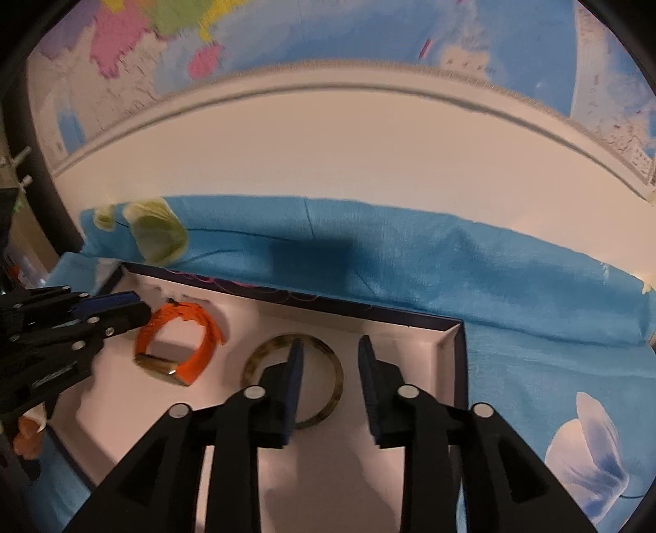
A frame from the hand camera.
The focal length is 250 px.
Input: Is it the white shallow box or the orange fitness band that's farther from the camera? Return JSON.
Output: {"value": "orange fitness band"}
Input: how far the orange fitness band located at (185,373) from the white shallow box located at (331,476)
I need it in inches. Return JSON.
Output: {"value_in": 4.2}
